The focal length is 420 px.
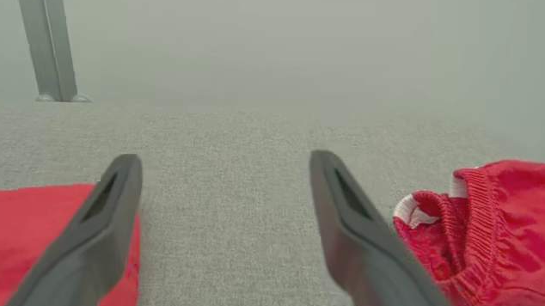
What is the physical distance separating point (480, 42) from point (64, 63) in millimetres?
727

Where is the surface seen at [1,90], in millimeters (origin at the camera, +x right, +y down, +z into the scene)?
(-500, -114, 715)

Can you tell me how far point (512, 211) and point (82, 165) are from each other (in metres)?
0.32

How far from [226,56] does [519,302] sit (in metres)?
0.59

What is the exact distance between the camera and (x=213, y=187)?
328 millimetres

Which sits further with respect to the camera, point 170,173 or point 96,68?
point 96,68

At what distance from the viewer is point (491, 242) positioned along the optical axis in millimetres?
264

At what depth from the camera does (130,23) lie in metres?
0.69

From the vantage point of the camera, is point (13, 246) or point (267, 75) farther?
point (267, 75)

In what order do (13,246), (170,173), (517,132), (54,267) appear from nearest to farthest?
(54,267), (13,246), (170,173), (517,132)

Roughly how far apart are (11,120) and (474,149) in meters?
0.46

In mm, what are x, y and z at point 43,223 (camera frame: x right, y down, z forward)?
(-130, 40, 227)

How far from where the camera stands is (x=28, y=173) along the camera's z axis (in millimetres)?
316

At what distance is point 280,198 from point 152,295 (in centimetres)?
12.3

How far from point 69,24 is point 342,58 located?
1.563ft

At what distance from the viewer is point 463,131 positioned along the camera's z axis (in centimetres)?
48.7

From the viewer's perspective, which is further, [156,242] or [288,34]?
[288,34]

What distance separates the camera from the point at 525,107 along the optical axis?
33.22 inches

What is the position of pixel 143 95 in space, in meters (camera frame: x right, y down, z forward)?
(-0.236, -0.104, 0.752)

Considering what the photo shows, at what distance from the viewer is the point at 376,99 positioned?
803 mm

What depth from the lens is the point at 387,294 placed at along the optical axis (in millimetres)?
75

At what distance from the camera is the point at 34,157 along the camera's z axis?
33.7 cm

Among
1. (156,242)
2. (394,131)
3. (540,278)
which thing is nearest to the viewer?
(540,278)
